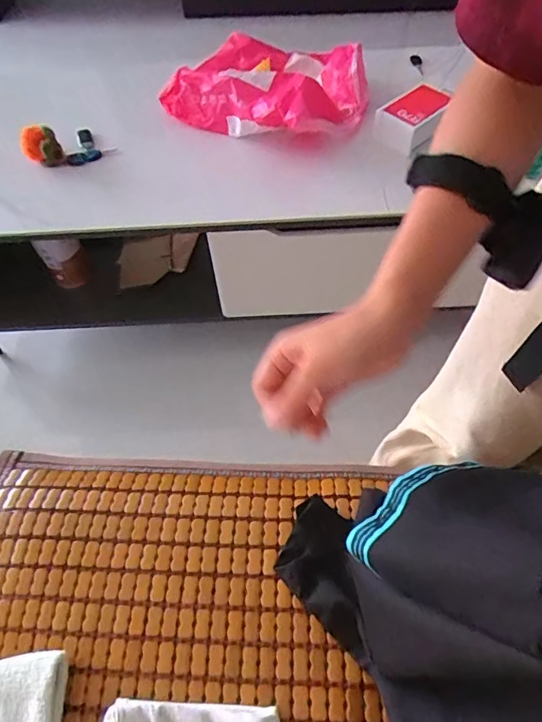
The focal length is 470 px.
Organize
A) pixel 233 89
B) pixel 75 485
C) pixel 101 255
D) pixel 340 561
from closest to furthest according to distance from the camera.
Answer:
pixel 340 561, pixel 75 485, pixel 233 89, pixel 101 255

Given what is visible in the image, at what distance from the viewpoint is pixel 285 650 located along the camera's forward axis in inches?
20.01

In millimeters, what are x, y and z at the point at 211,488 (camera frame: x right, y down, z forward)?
(-78, 169, 626)

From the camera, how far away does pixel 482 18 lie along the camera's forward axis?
26.4 cm

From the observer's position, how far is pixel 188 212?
1.14m

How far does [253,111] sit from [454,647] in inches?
36.04

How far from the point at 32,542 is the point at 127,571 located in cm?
13.1

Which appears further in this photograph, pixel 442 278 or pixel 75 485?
pixel 75 485

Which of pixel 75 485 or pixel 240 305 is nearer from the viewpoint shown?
pixel 75 485

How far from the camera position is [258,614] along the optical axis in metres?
0.53

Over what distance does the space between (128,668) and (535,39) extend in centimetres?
63.4

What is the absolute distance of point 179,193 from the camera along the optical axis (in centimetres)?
109.8

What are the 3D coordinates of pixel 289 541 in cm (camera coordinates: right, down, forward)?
(2.2, 21.2, 55.6)

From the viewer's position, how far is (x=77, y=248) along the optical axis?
1101mm

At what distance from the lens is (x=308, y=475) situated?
0.65m

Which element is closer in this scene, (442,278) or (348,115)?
(442,278)

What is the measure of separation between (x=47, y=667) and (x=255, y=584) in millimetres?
226

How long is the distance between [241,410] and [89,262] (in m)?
0.94

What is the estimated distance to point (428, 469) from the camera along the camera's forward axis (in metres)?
0.39

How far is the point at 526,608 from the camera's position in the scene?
215 mm

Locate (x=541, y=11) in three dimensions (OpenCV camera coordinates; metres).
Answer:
(0.137, -0.177, 0.240)

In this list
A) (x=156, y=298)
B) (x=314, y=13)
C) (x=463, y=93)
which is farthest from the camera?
(x=314, y=13)

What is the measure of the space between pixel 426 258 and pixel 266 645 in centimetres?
43.9
